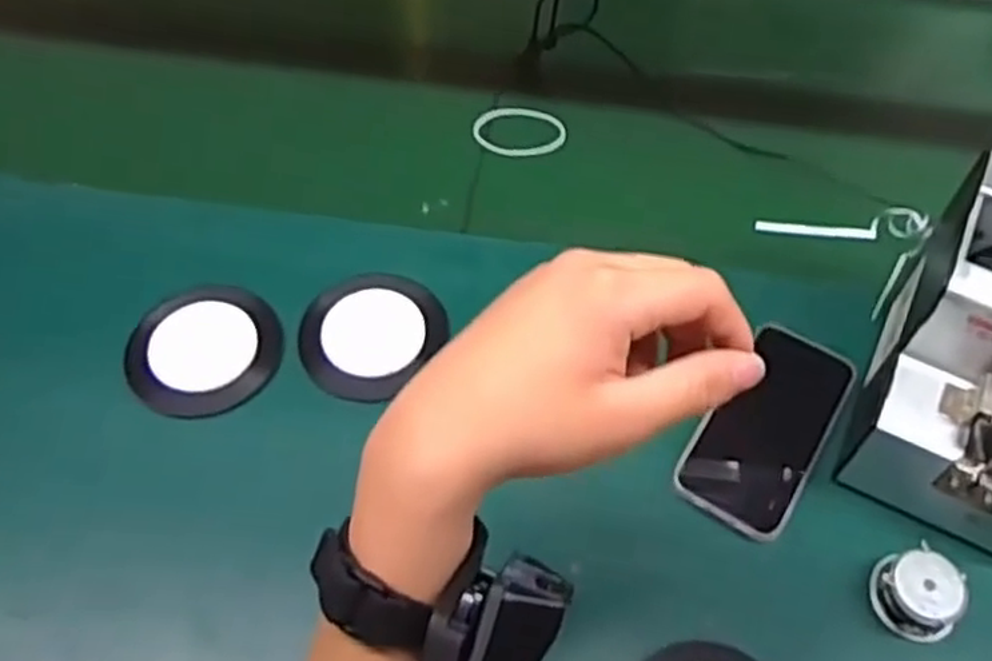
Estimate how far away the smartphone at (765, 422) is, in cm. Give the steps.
Edges: (808, 341), (718, 520)
True size parallel to the image plane ≈ 13.1 cm
Size in pixels = √((808 − 718)² + (520 − 341)²) = 200 px
Focal length ≈ 880 px
Depth = focal length × true size / size in pixels = 880 × 13.1 / 200 = 57.6 cm
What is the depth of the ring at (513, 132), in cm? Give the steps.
Edges: (470, 132), (568, 132)
True size parallel to the image plane ≈ 8.3 cm
Size in pixels = 568 − 470 = 98 px
Depth = focal length × true size / size in pixels = 880 × 8.3 / 98 = 74.5 cm
